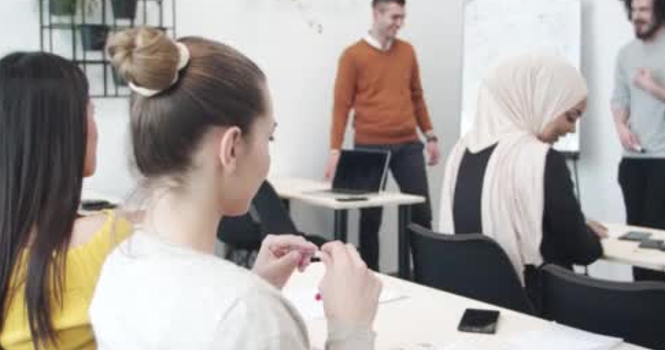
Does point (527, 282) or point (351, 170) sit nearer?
point (527, 282)

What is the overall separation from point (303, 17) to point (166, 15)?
963 mm

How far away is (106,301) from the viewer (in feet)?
3.47

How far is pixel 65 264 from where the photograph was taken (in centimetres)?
141

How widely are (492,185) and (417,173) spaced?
2470 millimetres

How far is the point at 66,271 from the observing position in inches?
55.4

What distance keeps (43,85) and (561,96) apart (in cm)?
176

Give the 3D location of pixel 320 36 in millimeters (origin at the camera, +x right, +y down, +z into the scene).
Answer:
(-82, -917, 5213)

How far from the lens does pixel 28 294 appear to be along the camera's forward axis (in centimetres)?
137

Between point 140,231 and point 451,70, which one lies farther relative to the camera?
point 451,70

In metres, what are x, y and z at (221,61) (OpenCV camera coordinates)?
(-0.15, -0.16, 1.09)

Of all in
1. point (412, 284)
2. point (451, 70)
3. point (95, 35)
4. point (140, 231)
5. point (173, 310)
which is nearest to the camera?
point (173, 310)

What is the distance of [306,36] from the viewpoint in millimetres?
5145

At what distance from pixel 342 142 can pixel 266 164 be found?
3.68 meters

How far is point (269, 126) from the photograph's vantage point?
1153 millimetres

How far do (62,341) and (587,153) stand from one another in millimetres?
4302

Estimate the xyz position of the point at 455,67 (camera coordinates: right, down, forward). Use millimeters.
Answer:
(917, -795, 5861)

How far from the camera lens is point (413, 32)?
565cm

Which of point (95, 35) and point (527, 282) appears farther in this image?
point (95, 35)

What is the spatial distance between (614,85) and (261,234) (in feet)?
7.43

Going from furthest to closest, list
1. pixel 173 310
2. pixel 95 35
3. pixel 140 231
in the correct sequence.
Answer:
pixel 95 35 > pixel 140 231 > pixel 173 310

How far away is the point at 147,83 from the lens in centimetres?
104

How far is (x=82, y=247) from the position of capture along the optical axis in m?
1.43
